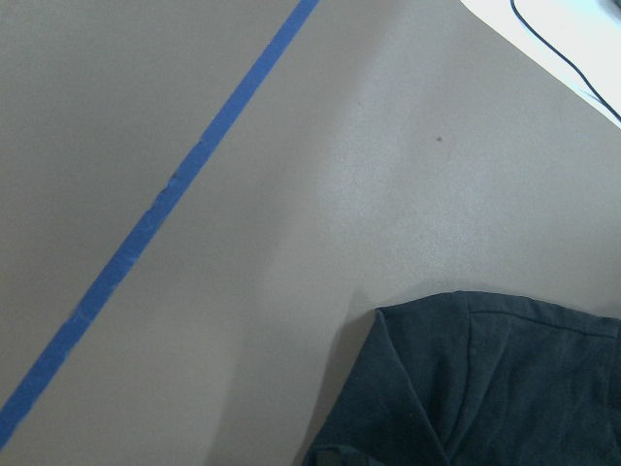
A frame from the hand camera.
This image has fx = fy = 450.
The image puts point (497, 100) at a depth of 32.8 cm.
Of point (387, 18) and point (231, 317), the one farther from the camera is point (387, 18).
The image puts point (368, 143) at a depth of 28.3 cm.
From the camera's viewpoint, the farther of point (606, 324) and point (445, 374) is point (606, 324).
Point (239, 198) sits 24.7 cm from the camera.
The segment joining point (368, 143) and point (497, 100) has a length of 11.7 cm.
